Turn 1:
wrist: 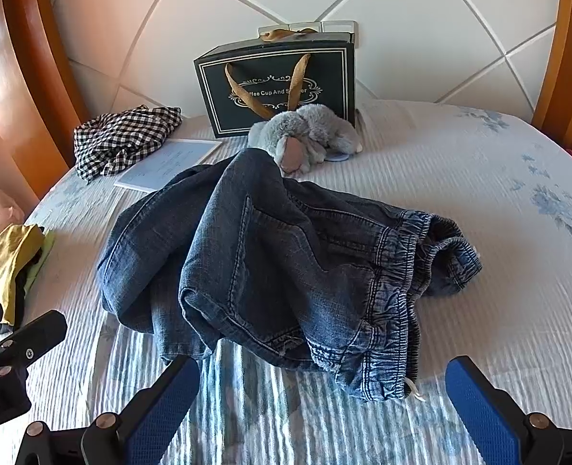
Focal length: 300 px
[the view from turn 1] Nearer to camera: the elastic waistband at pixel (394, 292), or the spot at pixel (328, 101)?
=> The elastic waistband at pixel (394, 292) is nearer the lens.
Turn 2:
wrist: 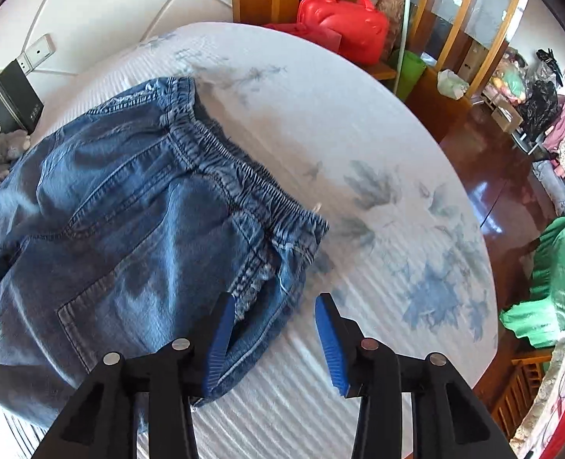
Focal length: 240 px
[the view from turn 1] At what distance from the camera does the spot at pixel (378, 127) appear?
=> 532 millimeters from the camera.
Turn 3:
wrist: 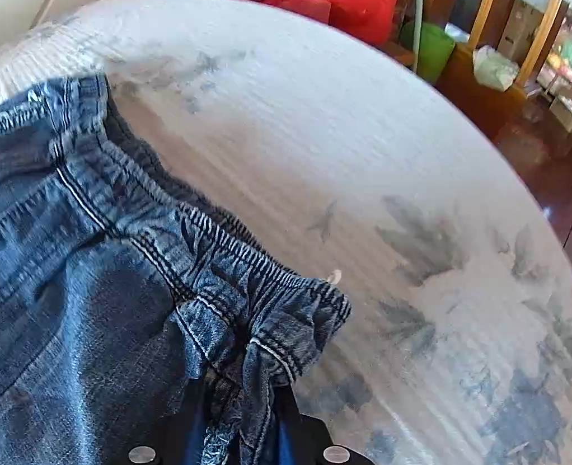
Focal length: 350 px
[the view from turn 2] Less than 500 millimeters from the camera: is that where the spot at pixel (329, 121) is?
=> Yep.
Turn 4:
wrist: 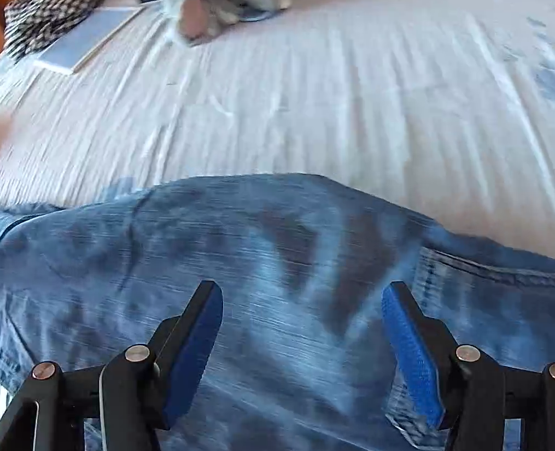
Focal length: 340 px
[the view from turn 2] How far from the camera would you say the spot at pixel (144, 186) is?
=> Its depth is about 181 millimeters.
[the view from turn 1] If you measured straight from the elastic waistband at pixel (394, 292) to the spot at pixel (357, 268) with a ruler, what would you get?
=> Approximately 45 millimeters.
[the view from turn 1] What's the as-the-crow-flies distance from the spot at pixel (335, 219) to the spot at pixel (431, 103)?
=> Estimated: 517 millimeters.
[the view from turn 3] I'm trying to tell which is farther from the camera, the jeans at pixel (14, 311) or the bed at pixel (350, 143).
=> I think the bed.
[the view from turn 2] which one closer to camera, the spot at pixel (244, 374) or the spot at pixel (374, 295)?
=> Going with the spot at pixel (244, 374).
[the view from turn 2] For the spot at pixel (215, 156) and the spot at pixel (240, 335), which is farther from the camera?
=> The spot at pixel (215, 156) is further away.
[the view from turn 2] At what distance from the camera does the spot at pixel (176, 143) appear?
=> The spot at pixel (176, 143) sits about 189 millimeters away.
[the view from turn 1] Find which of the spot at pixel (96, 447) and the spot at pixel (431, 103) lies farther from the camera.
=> The spot at pixel (431, 103) sits farther back.
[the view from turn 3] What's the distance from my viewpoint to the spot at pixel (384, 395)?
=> It's about 140 millimeters away.
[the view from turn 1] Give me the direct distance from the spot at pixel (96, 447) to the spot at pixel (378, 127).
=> It comes to 593 millimeters.
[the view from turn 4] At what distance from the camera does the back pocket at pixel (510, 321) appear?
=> Looks like 148 millimeters.
